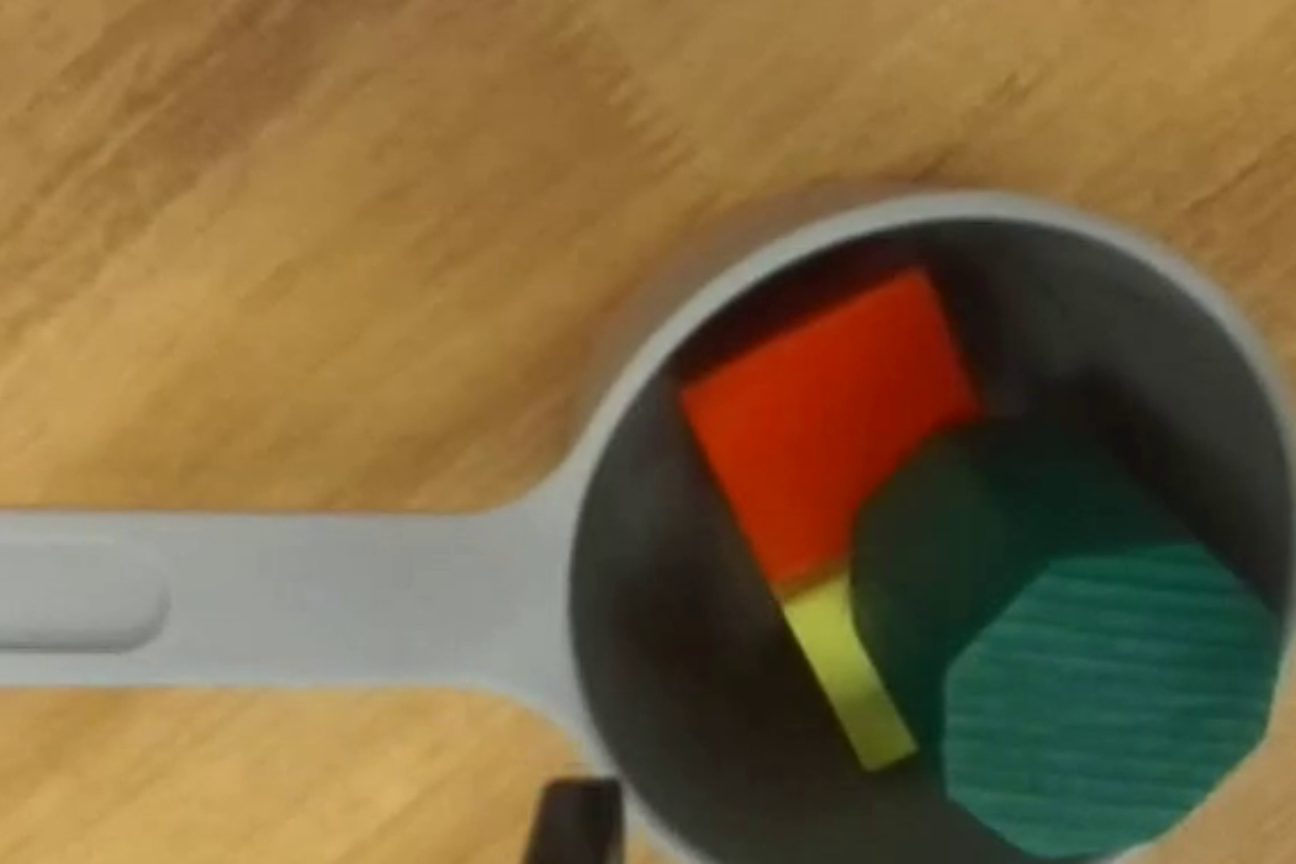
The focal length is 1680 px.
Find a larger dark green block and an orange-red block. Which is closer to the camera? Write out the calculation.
Larger dark green block: pixel (1106, 700), depth ≈ 17.2 cm
Orange-red block: pixel (829, 418), depth ≈ 19.6 cm
Depths: 17.2 < 19.6
Closer to the camera: larger dark green block
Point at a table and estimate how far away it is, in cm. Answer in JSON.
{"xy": [168, 211], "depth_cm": 21.0}
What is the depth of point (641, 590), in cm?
23.3
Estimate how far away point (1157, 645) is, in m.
0.17
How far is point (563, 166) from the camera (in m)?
0.21
